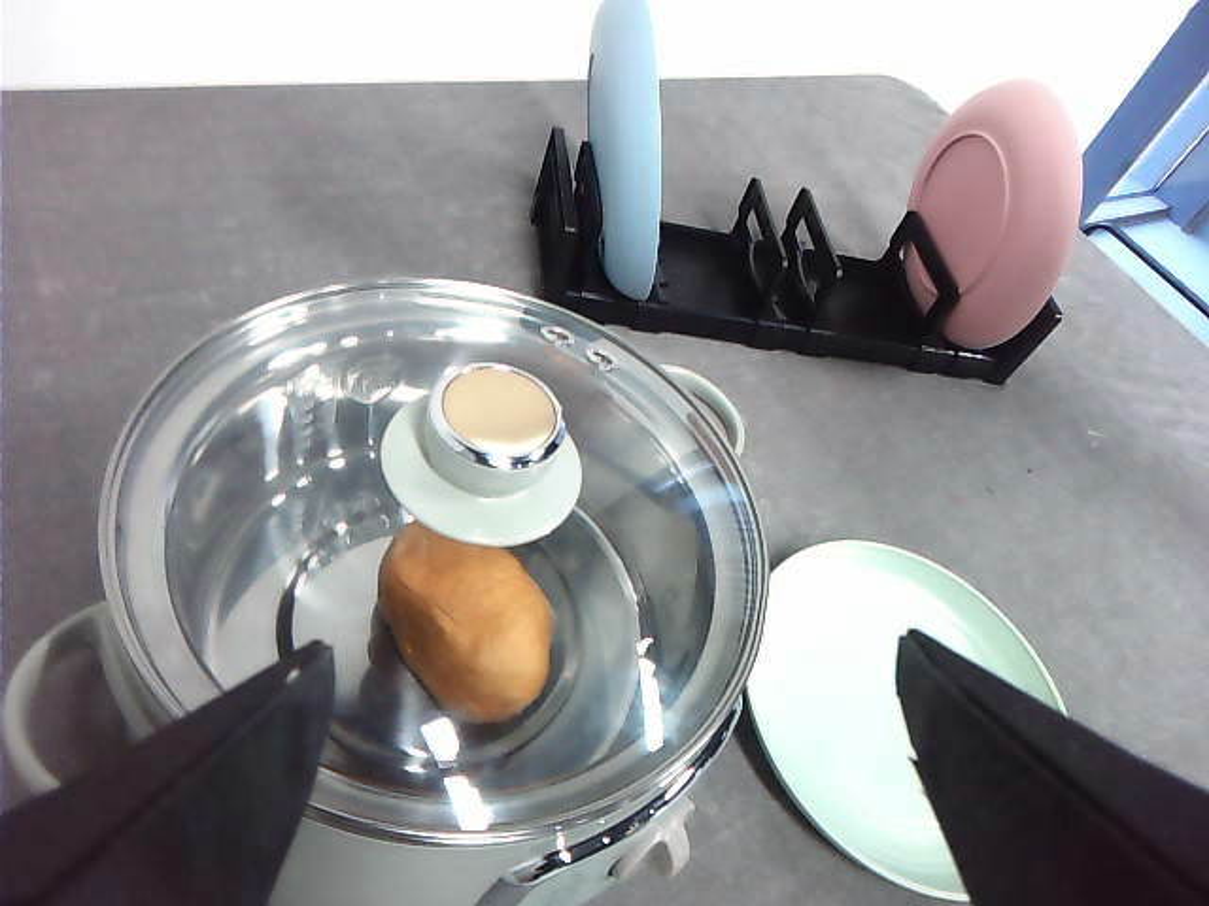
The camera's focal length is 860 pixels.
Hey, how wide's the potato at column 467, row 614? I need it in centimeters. 8.9 cm
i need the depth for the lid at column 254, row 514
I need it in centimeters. 37.1 cm
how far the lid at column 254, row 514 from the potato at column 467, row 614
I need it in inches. 4.2 in
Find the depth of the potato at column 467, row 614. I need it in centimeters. 34.4 cm
